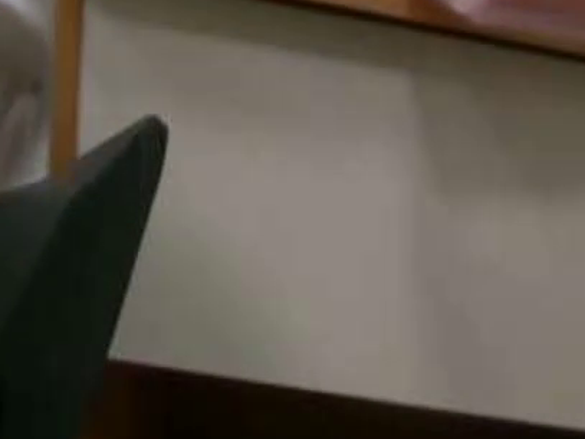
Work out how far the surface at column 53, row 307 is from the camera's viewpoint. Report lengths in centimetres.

9.4 centimetres

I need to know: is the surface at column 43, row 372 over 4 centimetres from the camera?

yes

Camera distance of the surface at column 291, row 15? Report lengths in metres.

0.321 metres

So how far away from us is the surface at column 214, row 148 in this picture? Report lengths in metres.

0.340 metres

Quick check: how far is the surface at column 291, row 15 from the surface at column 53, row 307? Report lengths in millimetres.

242 millimetres

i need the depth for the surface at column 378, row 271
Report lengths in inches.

13.7 inches

